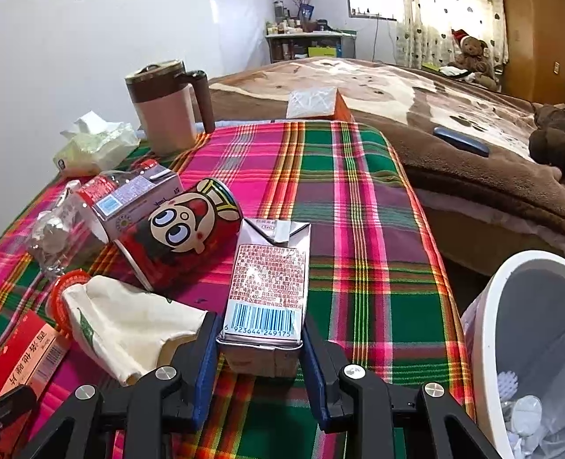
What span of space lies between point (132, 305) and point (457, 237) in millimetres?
569

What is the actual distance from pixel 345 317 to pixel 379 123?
514mm

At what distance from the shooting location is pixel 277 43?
82.64 inches

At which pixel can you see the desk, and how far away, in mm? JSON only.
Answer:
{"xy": [364, 235], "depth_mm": 209}

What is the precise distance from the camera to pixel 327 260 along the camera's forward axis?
0.628 feet

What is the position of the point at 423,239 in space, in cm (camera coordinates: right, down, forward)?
(11.6, 0.6, 20.4)

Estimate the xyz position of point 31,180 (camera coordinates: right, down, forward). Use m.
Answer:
(-1.100, -0.255, 0.817)

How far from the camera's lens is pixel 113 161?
357 mm

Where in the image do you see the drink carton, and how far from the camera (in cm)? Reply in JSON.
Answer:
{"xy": [268, 288], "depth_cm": 11.5}

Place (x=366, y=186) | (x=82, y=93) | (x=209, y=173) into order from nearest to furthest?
(x=366, y=186) → (x=209, y=173) → (x=82, y=93)

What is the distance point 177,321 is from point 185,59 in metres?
1.806

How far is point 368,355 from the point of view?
13.8 cm

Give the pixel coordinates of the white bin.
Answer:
[545, 359]

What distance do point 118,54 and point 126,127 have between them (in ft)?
3.789

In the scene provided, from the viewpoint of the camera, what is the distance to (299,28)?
2.046 meters

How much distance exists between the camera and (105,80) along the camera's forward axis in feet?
3.326

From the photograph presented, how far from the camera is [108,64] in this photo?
0.993 meters

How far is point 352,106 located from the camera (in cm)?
67.4

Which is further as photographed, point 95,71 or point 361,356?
point 95,71

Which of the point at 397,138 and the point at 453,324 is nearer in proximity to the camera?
the point at 453,324
